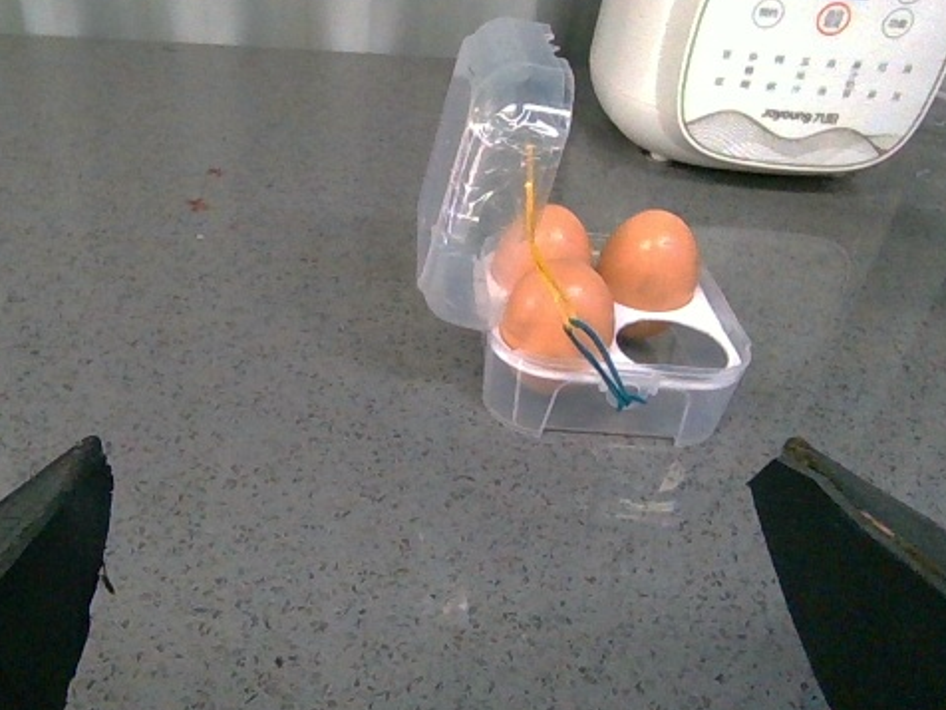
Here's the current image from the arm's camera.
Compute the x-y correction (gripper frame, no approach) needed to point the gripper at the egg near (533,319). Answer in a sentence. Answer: Shift 2.1 inches to the right and 3.3 inches down.
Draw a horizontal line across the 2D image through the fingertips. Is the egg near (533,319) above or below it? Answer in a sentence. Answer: In the 2D image, the egg near (533,319) is above the fingertips.
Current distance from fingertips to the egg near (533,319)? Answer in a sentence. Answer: The egg near (533,319) is 7.9 inches away.
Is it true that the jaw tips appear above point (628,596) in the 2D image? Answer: Yes.
